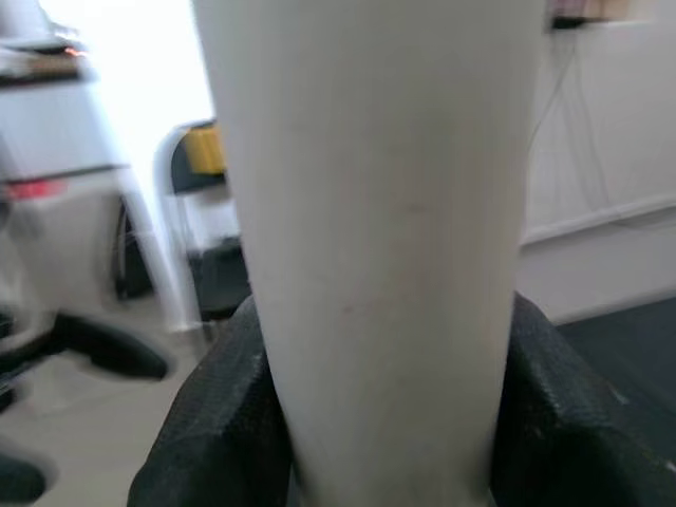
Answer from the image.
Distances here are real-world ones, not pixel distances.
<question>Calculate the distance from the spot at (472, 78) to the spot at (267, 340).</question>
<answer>42 mm</answer>
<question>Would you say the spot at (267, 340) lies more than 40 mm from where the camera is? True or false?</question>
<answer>true</answer>
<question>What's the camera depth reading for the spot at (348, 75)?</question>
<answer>46 mm</answer>
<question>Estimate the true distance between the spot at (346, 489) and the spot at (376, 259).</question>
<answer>38 mm</answer>
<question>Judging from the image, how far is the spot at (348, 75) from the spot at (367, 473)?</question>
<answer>54 mm</answer>
